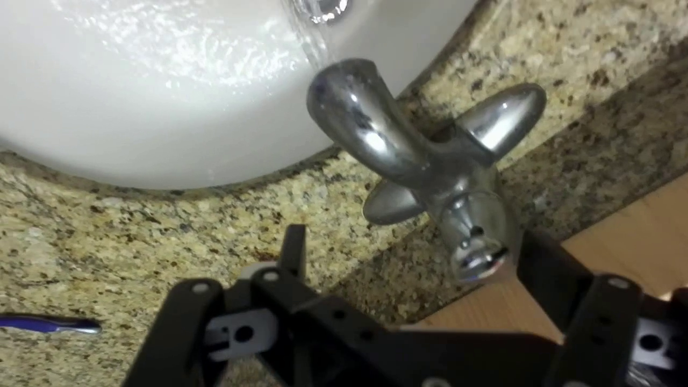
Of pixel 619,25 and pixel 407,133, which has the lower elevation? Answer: Pixel 619,25
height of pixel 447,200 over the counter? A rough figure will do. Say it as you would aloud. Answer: Six centimetres
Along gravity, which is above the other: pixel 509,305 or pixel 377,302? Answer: Pixel 509,305
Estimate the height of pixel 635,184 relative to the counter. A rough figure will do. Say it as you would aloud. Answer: Seven centimetres
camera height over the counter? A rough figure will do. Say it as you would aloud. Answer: Twenty-three centimetres
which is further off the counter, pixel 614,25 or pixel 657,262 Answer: Pixel 657,262
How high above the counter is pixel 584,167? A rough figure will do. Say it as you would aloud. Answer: Four centimetres
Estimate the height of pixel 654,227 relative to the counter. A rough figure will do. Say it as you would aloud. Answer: Ten centimetres
